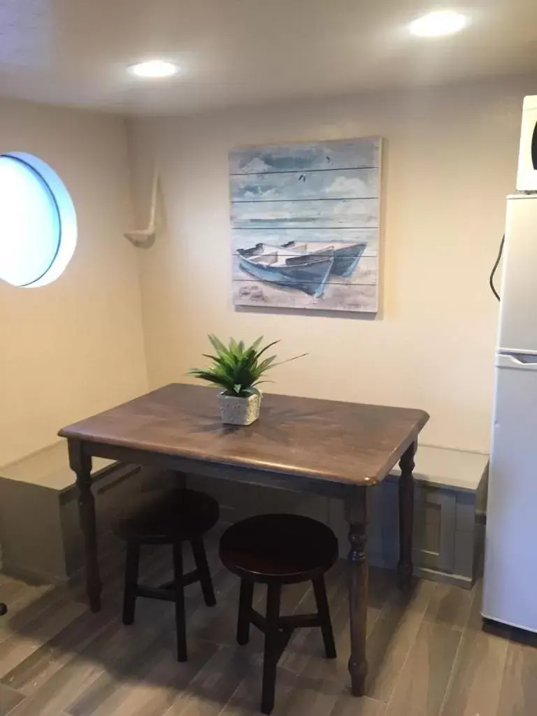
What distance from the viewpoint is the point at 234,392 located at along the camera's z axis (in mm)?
2406

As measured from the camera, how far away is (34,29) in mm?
1739

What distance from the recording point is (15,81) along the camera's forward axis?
2395mm

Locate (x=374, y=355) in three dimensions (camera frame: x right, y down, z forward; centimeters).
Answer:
(52, -1, 309)

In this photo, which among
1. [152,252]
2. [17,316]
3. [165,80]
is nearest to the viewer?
[165,80]

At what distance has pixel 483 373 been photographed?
2.87 m

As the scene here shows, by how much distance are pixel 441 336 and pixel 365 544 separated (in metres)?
1.25

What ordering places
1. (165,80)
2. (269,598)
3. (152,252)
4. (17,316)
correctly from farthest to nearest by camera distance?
(152,252) > (17,316) > (165,80) > (269,598)

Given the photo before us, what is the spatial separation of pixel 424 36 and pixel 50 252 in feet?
7.04

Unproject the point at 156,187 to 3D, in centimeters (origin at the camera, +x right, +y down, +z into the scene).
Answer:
(-61, -93, 344)

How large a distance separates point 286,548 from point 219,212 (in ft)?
6.08

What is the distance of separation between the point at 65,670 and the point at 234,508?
112 centimetres

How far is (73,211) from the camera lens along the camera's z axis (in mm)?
3164

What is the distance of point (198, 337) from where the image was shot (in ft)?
11.6

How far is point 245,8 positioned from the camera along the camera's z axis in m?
1.59

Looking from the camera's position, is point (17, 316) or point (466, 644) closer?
point (466, 644)

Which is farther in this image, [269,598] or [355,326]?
[355,326]

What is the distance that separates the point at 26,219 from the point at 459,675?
2.89 m

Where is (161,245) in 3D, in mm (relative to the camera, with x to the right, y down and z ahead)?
(-592, -624, 3518)

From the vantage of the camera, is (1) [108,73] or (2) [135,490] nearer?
(1) [108,73]

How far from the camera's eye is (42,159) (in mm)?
2949

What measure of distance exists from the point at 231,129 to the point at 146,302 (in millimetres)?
1077

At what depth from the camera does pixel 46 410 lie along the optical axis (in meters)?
3.08
